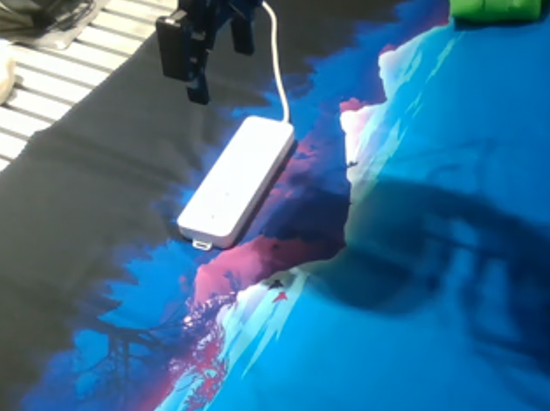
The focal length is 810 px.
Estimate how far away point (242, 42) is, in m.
0.850
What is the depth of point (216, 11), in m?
0.750
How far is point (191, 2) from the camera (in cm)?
73.1
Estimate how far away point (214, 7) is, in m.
0.751
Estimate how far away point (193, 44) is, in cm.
76.3
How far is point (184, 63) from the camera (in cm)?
74.3
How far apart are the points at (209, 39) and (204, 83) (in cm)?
4.6
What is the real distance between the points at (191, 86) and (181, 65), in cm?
4.2
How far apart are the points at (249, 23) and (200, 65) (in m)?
0.096
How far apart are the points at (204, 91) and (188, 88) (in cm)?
1.6
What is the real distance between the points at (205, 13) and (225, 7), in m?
0.033
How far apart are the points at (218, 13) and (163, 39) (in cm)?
5.9
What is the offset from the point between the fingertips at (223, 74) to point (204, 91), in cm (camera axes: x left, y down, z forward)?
1.3, 2.6, -4.4
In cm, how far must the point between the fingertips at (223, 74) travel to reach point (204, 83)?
5.4
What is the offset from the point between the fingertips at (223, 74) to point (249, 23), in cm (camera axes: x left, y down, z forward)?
-2.7, -5.2, -0.3
